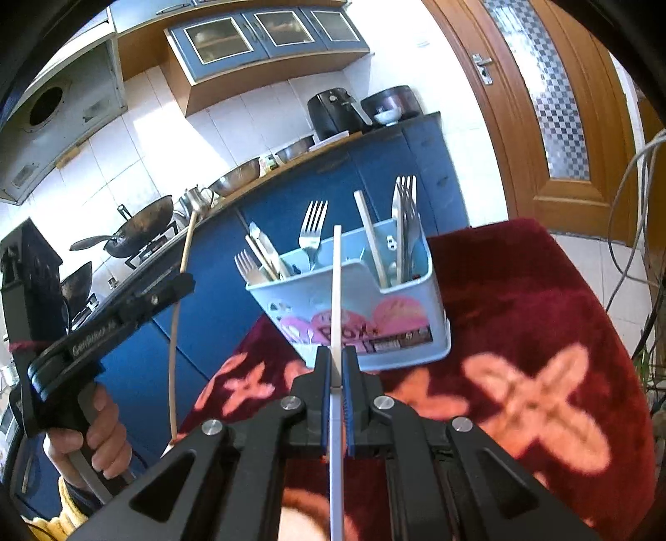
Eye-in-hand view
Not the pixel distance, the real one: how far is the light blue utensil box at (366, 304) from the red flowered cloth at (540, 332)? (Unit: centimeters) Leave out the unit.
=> 19.4
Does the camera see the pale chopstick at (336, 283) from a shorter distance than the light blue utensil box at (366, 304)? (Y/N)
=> Y
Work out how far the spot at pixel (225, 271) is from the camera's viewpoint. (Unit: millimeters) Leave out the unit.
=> 687
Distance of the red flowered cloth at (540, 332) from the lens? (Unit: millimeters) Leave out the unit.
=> 202
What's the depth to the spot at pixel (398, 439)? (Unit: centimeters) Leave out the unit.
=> 6.2
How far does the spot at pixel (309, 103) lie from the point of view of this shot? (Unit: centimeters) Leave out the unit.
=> 103.8
